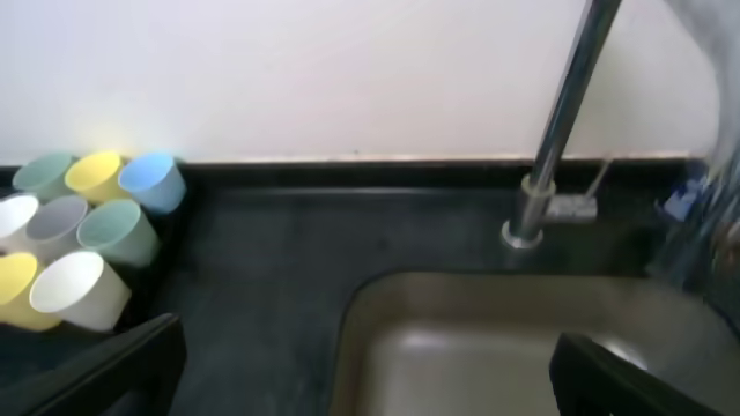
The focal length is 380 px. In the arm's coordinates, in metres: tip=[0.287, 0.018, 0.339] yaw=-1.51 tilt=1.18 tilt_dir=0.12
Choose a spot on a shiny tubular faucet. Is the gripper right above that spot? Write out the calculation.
Shiny tubular faucet: at (564, 116)
Going straight down, the gripper lands: below the image
Offset right in the image ≈ 0.155 m
Offset up in the image ≈ 0.254 m
Image right, in the arm's axes = (cos(yaw), sin(yaw)) = (cos(-1.51), sin(-1.51)) = (0.061, -0.998)
Image up, in the arm's axes = (-sin(yaw), cos(yaw)) = (0.998, 0.061)
Move = offset right · image right + offset up · image up = 0.155 · (0.061, -0.998) + 0.254 · (0.998, 0.061) = (0.263, -0.139) m
Target = tip + move = (0.287, 0.018) + (0.263, -0.139) = (0.550, -0.121) m
Distance to move = √(0.263² + (-0.139)²) = 0.297 m
Lined up (within 0.02 m)? 0.297 ≥ 0.02, so no
